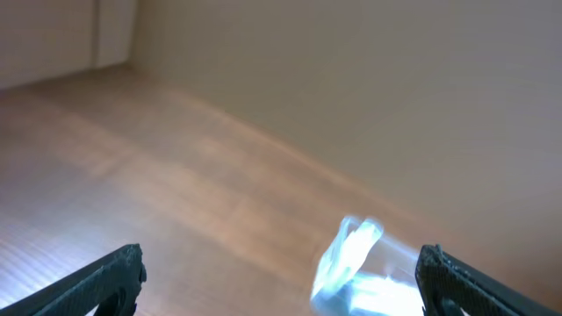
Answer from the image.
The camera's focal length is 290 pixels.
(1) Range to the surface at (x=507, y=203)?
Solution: 681 millimetres.
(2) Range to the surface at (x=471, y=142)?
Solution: 635 millimetres.
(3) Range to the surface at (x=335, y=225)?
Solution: 597 millimetres.
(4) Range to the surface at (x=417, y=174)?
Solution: 708 millimetres.
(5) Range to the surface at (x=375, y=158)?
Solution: 717 millimetres.
